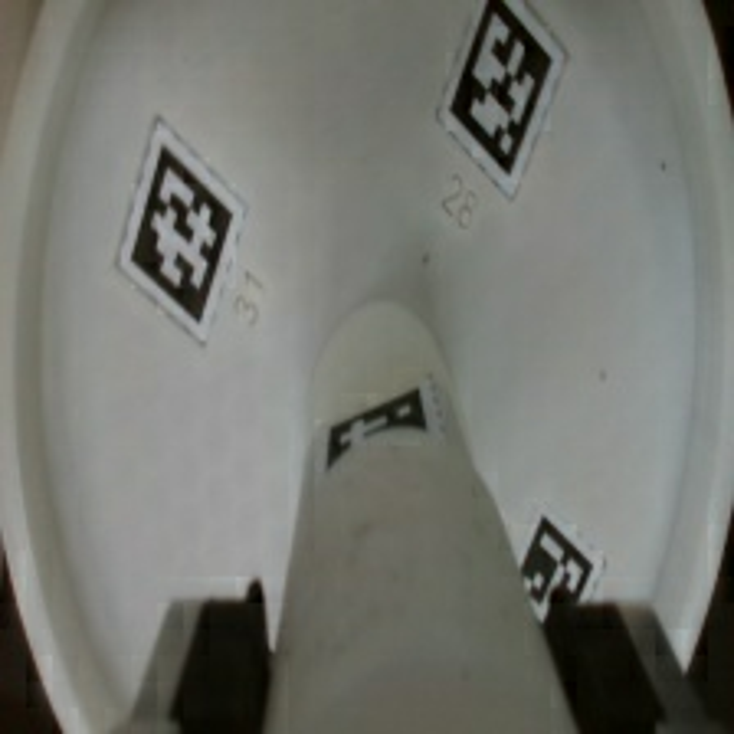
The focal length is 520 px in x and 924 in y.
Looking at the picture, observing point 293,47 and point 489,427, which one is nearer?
point 293,47

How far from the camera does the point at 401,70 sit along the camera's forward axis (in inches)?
5.29

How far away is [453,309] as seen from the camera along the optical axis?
0.15 meters

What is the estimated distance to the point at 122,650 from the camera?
0.15 m

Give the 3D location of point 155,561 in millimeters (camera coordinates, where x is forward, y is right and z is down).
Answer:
(151, -63, 33)

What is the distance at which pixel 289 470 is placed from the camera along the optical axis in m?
0.15

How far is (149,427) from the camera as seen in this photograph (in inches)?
5.70

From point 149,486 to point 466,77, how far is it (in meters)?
0.11

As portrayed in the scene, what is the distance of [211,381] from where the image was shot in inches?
5.67

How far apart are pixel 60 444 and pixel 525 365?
131 millimetres

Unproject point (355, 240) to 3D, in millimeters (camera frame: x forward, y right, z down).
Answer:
(141, -5, -18)

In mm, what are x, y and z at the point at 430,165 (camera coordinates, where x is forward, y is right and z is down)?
(139, 16, -30)

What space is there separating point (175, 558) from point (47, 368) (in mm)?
45

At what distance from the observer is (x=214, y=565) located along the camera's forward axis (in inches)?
6.02

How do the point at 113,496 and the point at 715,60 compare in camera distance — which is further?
the point at 113,496

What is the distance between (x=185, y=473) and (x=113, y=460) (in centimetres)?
2.0

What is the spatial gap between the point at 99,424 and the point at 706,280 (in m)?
0.17

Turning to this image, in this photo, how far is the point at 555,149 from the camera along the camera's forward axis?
14.1 centimetres

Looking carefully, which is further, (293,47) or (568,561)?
(568,561)

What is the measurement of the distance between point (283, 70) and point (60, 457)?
8.6 centimetres

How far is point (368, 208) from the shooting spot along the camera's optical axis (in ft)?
0.46
